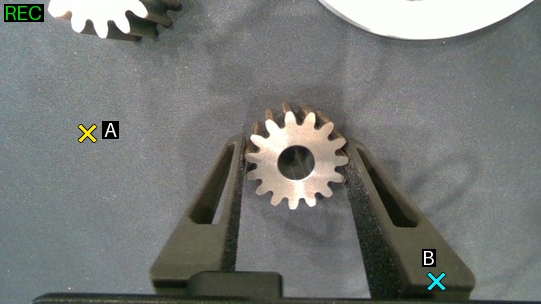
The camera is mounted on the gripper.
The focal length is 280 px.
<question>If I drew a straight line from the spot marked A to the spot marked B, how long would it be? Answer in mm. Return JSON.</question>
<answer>{"answer_mm": 146}</answer>
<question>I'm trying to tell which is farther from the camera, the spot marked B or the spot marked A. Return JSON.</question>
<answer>{"answer": "spot marked A"}</answer>
